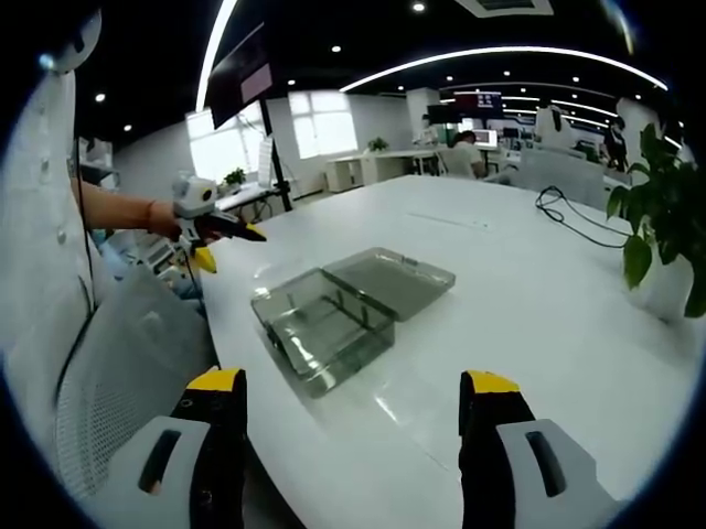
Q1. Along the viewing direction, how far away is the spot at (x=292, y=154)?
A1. ~467.5 centimetres

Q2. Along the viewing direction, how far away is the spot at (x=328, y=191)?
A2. ~518.3 centimetres

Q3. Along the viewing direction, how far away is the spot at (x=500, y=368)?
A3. ~19.1 centimetres

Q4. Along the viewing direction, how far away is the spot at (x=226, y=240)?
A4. ~74.8 centimetres

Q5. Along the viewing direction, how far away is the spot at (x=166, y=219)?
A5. ~31.6 centimetres

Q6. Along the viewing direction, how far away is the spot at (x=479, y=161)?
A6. ~185.7 centimetres

